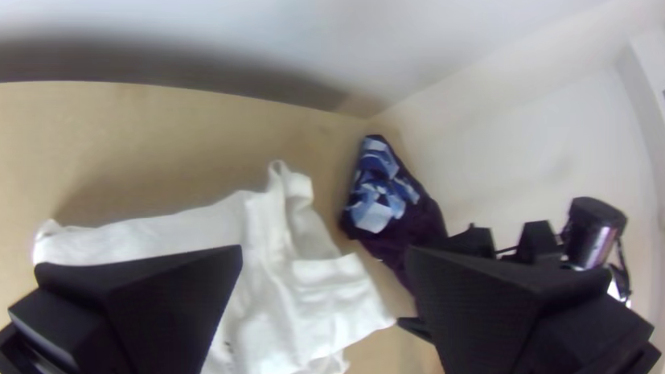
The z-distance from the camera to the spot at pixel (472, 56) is 29.3 in.
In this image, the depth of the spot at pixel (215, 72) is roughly 20.2 in.
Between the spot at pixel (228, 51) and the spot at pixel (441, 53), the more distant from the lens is the spot at pixel (441, 53).
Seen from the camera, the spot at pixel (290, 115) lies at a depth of 16.2 in.
